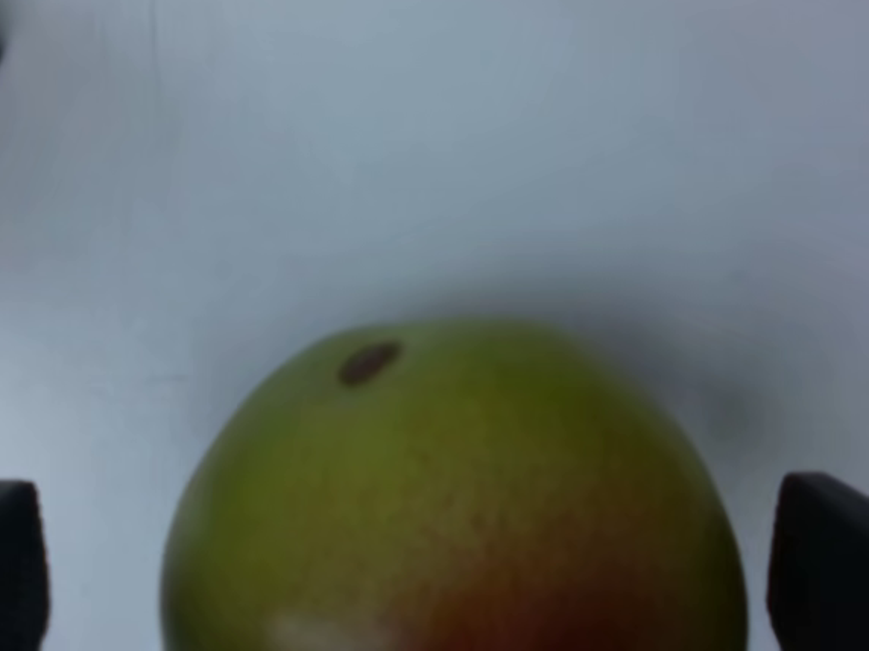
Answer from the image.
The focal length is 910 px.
Question: Checking: how far is the pear from my camera right now? Roughly is fine. Tell me briefly.
Answer: Depth: 10 centimetres.

Question: Vertical misalignment, gripper frame, to the pear: how much and which way? Roughly is fine. Tell me briefly.
Answer: Around 2 centimetres up, I think.

